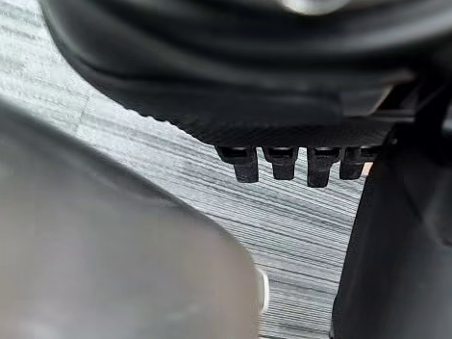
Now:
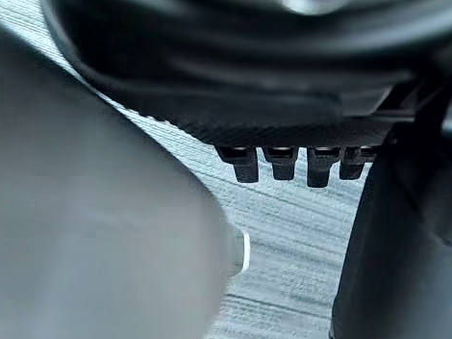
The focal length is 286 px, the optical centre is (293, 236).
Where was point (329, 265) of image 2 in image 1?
[316, 291]
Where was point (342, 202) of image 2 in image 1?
[326, 228]
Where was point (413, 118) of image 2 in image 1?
on the gripper
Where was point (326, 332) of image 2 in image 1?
out of view
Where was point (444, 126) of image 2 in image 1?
on the gripper
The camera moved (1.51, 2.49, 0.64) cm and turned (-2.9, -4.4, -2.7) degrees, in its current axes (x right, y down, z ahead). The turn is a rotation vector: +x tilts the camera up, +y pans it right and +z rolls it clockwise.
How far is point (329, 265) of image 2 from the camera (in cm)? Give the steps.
Match in image 1: (316, 291)
Lens distortion: small
Corrected for the turn = (316, 291) rotated by (2.9, 4.4, 2.7) degrees = (336, 278)
Parallax in y = 278 − 265 = 13 px
Pixels from centre = 278 − 236 = 42 px
Depth = (focal length × move down − pixels from centre × move ahead) ÷ parallax = (286 × 2.49 − 42 × 0.64) ÷ 13 = (712.14 − 26.88) ÷ 13 = 685.26 ÷ 13 = 52.7 cm
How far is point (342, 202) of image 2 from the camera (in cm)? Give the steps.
Match in image 1: (326, 228)
Lens distortion: small
Corrected for the turn = (326, 228) rotated by (2.9, 4.4, 2.7) degrees = (349, 215)
Parallax in y = 215 − 202 = 13 px
Pixels from centre = 215 − 236 = -21 px
Depth = (focal length × move down − pixels from centre × move ahead) ÷ parallax = (286 × 2.49 − (-21) × 0.64) ÷ 13 = (712.14 − (-13.44)) ÷ 13 = 725.58 ÷ 13 = 55.8 cm
